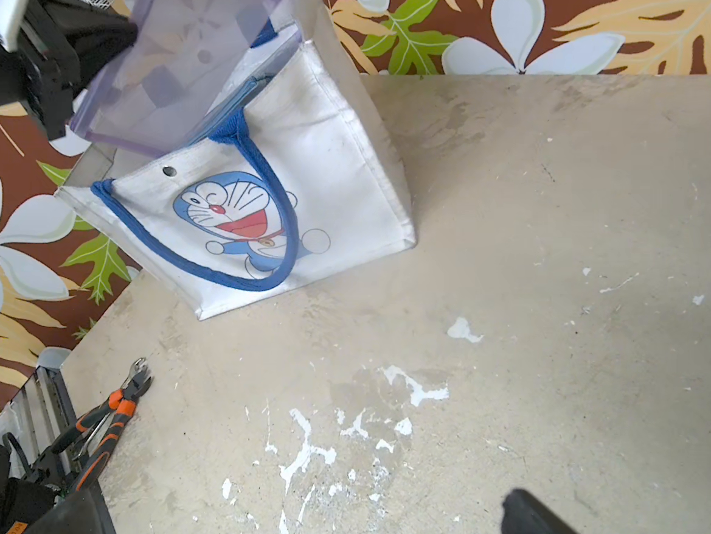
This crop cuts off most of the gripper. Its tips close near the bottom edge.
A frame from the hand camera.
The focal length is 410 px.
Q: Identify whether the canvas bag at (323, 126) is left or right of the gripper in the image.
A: Right
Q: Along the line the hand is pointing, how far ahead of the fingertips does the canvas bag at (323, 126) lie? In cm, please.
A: 31.4 cm
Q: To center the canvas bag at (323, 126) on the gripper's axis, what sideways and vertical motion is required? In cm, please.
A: Right by 1.9 cm, then up by 4.0 cm
